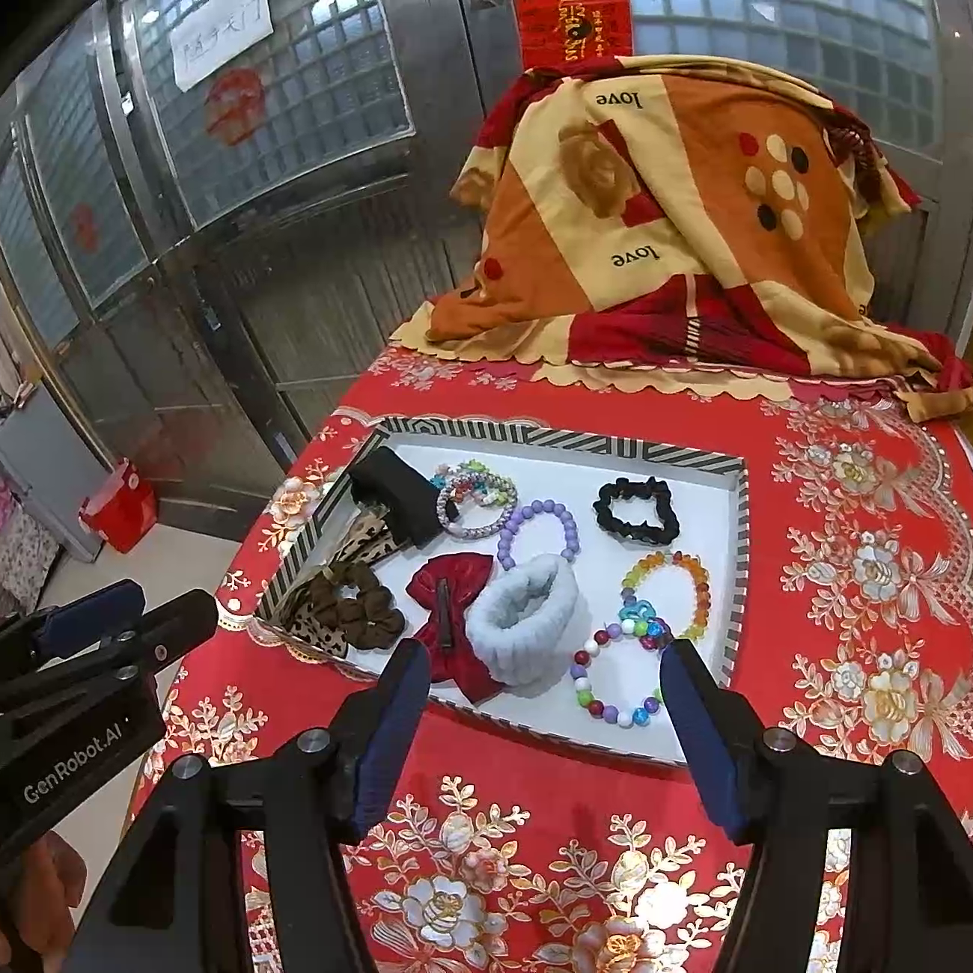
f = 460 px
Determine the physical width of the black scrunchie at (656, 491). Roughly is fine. I'd say 6 cm.
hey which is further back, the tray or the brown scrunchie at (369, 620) Probably the tray.
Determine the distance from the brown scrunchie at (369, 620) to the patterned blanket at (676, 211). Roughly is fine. It's about 54 cm.
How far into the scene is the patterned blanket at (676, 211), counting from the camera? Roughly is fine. 44 cm, roughly.
